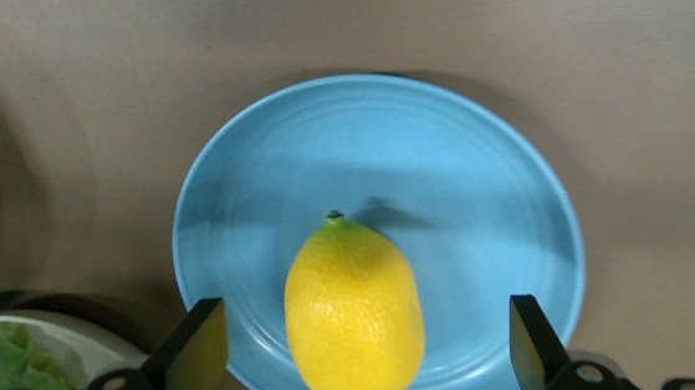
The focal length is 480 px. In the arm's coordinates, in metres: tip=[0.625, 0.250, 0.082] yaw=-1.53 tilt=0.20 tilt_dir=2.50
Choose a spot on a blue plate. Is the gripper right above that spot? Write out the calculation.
Blue plate: at (393, 150)
Spot straight below the gripper: (397, 205)
Error right in the picture ≈ -0.001 m
Error up in the picture ≈ 0.029 m
Picture right, in the arm's axes = (cos(yaw), sin(yaw)) = (cos(-1.53), sin(-1.53)) = (0.041, -0.999)
Picture up, in the arm's axes = (-sin(yaw), cos(yaw)) = (0.999, 0.041)
Move = error right · picture right + error up · picture up = -0.001 · (0.041, -0.999) + 0.029 · (0.999, 0.041) = (0.029, 0.002) m
New position = tip + move = (0.625, 0.250) + (0.029, 0.002) = (0.654, 0.252) m
Distance to move = √(0.029² + 0.002²) = 0.029 m
Lined up (within 0.02 m)? 0.029 ≥ 0.02, so no
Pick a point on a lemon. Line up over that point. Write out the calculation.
Lemon: at (352, 302)
Spot straight below the gripper: (397, 205)
Error right in the picture ≈ -0.012 m
Error up in the picture ≈ -0.021 m
Picture right, in the arm's axes = (cos(yaw), sin(yaw)) = (cos(-1.53), sin(-1.53)) = (0.041, -0.999)
Picture up, in the arm's axes = (-sin(yaw), cos(yaw)) = (0.999, 0.041)
Move = error right · picture right + error up · picture up = -0.012 · (0.041, -0.999) + (-0.021) · (0.999, 0.041) = (-0.021, 0.011) m
New position = tip + move = (0.625, 0.250) + (-0.021, 0.011) = (0.604, 0.261) m
Distance to move = √((-0.021)² + 0.011²) = 0.024 m
Lined up to begin with (within 0.02 m)? 0.024 ≥ 0.02, so no
